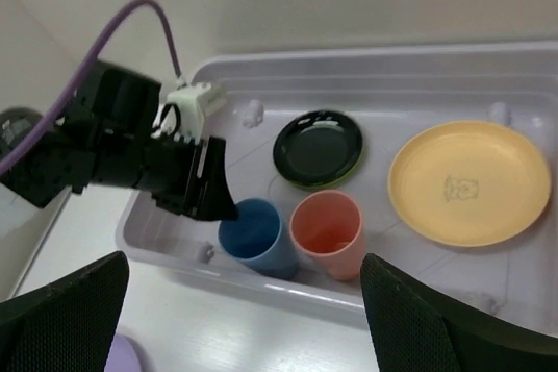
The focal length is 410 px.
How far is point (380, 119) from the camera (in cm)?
67.9
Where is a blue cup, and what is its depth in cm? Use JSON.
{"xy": [257, 240], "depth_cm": 56.5}
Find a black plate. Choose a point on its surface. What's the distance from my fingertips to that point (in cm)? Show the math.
Where the fingertips would meet: pixel (242, 261), depth ≈ 14.9 cm
Black plate: pixel (318, 148), depth ≈ 68.1 cm
Ahead = object depth - fingertip depth = 68.1 - 14.9 = 53.2 cm
Right of the fingertips ≈ 10.4 cm
Down from the fingertips ≈ -11.9 cm
Straight-line distance = √(ahead² + right² + down²) = √(53.2² + 10.4² + (-11.9)²) = 55.5 cm
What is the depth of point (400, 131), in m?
0.655
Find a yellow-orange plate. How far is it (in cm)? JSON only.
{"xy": [471, 180], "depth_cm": 57.2}
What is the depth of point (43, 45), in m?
0.838
